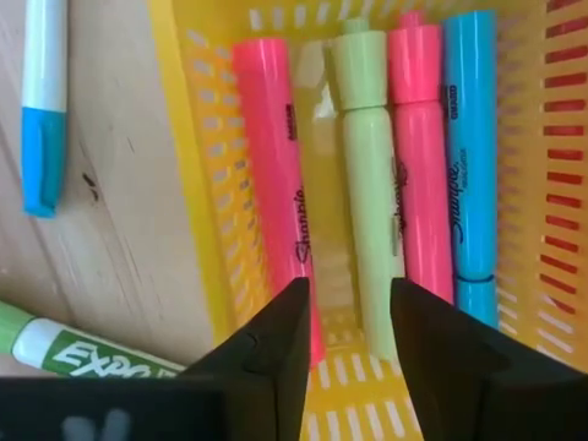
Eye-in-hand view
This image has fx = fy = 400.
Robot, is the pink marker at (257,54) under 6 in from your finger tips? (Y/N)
Y
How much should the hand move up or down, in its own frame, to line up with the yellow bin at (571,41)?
Move 2.5 in up.
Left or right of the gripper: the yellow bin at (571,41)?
Right.
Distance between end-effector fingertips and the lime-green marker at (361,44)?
Close to 2.9 in.
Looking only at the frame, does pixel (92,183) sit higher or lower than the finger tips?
In the frame, pixel (92,183) appears higher than the finger tips.
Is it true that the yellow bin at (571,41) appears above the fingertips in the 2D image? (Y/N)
Y.
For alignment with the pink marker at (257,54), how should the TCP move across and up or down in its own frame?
Shift 1.1 in left and 2.4 in up.
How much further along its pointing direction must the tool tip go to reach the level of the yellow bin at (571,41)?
Looks like 1.0 in.
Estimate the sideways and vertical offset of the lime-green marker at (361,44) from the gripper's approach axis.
Go 0.2 in right and 2.5 in up.
